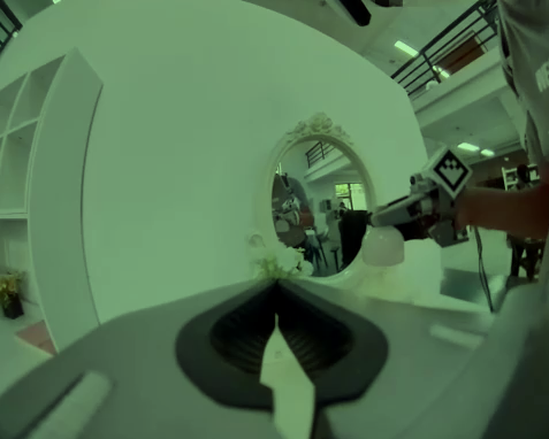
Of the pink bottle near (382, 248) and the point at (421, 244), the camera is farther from the point at (421, 244).
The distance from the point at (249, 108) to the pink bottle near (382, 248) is 26.6 in.
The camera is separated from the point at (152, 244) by 21.9 in.
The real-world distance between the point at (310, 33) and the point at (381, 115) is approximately 27.4 in.
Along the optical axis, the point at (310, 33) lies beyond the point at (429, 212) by 19.3 in.
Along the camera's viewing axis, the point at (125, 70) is 18.9 in out.
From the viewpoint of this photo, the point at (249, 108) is 24.2 in away.
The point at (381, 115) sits 31.7 in from the camera.
